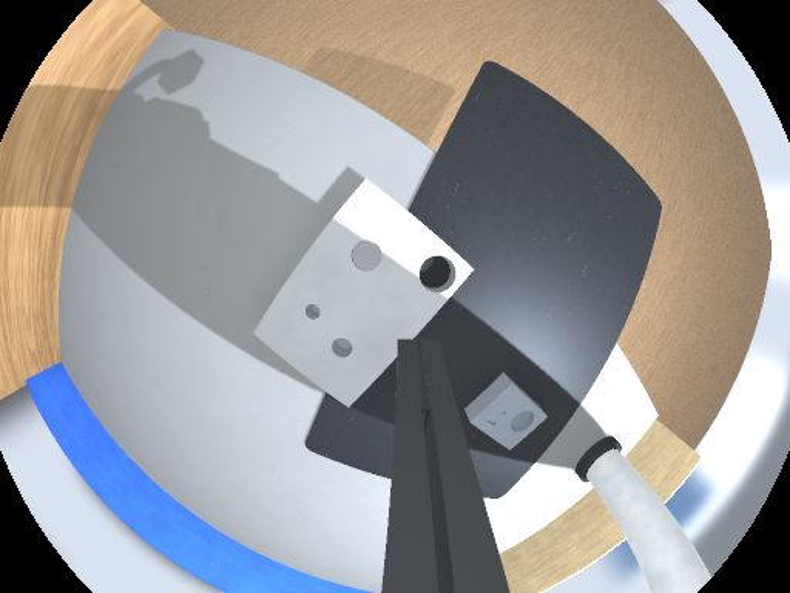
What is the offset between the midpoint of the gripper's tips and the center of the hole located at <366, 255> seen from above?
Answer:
2in.
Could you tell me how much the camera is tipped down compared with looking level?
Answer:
79°.
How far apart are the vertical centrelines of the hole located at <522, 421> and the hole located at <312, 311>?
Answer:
10in.
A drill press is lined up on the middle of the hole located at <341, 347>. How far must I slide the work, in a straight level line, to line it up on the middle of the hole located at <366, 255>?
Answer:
3in.
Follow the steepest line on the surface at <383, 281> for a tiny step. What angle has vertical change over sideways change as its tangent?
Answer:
0°.
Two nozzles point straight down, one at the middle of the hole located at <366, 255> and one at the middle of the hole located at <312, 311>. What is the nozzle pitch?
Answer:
3in.
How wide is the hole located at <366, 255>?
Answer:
1in.
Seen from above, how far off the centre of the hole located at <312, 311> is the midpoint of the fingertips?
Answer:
3in.
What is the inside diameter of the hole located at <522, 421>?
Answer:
1in.
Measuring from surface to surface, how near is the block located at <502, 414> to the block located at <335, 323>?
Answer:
4in.
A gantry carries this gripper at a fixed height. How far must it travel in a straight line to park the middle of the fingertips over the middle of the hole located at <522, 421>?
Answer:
7in.
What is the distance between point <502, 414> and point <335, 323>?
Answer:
8in.
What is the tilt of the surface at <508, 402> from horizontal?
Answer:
1°.
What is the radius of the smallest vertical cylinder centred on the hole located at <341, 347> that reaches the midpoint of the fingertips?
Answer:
3in.
